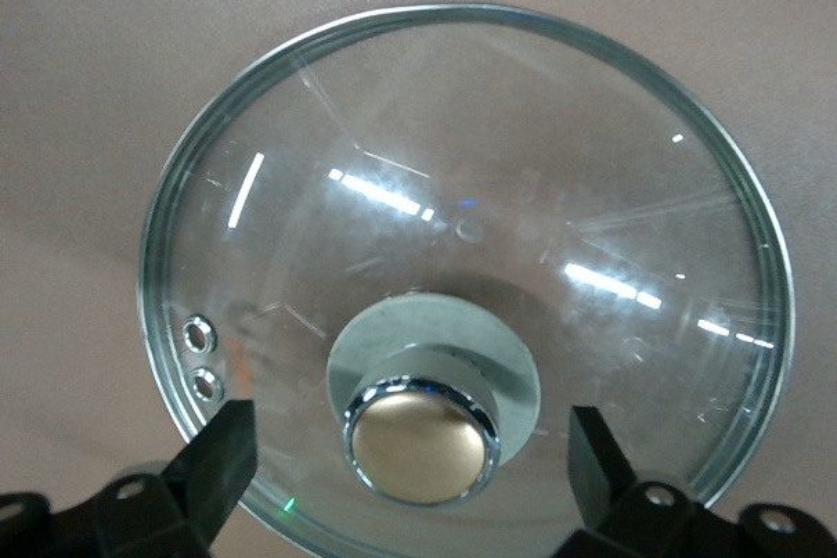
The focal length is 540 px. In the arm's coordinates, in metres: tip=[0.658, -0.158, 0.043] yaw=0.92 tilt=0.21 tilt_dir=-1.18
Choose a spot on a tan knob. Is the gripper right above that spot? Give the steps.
Tan knob: pixel (422, 441)
Going straight down, the gripper lands at: (413, 434)
Error right in the picture ~ 0.006 m
Error up in the picture ~ 0.009 m
Picture right, in the arm's axes = (cos(yaw), sin(yaw)) = (cos(0.92), sin(0.92)) = (0.606, 0.796)
Picture up, in the arm's axes = (-sin(yaw), cos(yaw)) = (-0.796, 0.606)
Move = error right * picture right + error up * picture up = 0.006 * (0.606, 0.796) + 0.009 * (-0.796, 0.606) = (-0.004, 0.010) m
Target = tip + move = (0.658, -0.158) + (-0.004, 0.010) = (0.654, -0.148) m
Length of the move = sqrt((-0.004)**2 + 0.010**2) = 0.011 m
Lined up (within 0.02 m)? 0.011 < 0.02, so yes
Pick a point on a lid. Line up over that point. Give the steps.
Lid: pixel (471, 200)
Going straight down, the gripper lands at: (413, 434)
Error right in the picture ~ 0.017 m
Error up in the picture ~ 0.064 m
Picture right, in the arm's axes = (cos(yaw), sin(yaw)) = (cos(0.92), sin(0.92)) = (0.606, 0.796)
Picture up, in the arm's axes = (-sin(yaw), cos(yaw)) = (-0.796, 0.606)
Move = error right * picture right + error up * picture up = 0.017 * (0.606, 0.796) + 0.064 * (-0.796, 0.606) = (-0.041, 0.052) m
Target = tip + move = (0.658, -0.158) + (-0.041, 0.052) = (0.617, -0.106) m
Length of the move = sqrt((-0.041)**2 + 0.052**2) = 0.066 m
Already lined up (within 0.02 m)? 0.066 >= 0.02, so no
